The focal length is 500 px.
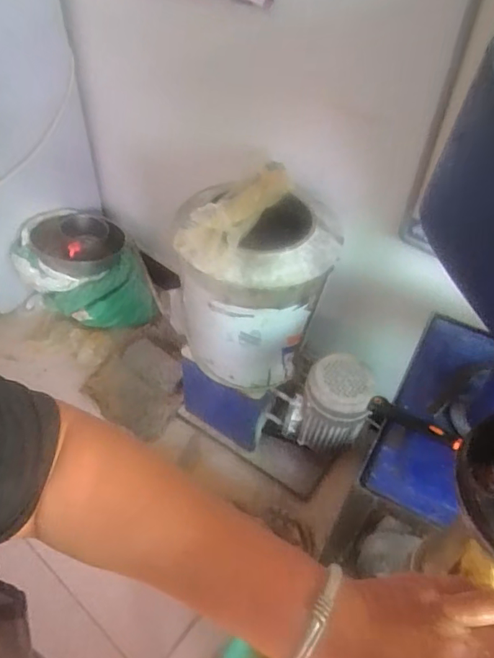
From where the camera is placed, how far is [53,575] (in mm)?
1270

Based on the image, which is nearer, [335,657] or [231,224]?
[335,657]

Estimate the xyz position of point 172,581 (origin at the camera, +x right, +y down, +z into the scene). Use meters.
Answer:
(-0.046, 0.156, 0.306)

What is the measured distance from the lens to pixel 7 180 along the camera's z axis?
1.695m

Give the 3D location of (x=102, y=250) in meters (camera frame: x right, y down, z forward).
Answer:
(-0.546, -0.295, 1.864)

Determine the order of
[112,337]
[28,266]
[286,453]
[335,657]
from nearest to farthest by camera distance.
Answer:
[335,657]
[286,453]
[28,266]
[112,337]

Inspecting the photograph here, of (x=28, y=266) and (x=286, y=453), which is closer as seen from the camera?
(x=286, y=453)

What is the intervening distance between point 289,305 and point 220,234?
0.206 metres

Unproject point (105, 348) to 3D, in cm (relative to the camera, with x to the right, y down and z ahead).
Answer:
(-56.5, 7.9, 197.4)

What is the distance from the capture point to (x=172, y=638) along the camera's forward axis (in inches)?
48.50

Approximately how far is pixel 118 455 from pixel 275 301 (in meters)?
0.713

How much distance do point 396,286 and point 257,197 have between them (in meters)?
0.446

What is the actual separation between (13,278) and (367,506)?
63.86 inches

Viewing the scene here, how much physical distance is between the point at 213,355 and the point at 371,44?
77.9cm

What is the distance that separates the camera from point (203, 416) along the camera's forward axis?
5.412 ft

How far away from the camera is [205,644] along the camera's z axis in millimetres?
1222

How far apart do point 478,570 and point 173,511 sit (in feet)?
0.688

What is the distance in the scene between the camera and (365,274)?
131.7 centimetres

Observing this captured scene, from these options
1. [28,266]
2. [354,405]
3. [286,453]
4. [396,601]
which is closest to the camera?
[396,601]

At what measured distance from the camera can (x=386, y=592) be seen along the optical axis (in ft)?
1.031

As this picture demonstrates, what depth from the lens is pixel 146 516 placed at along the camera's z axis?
0.313 metres

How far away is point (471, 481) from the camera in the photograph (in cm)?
35.7

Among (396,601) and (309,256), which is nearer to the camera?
(396,601)
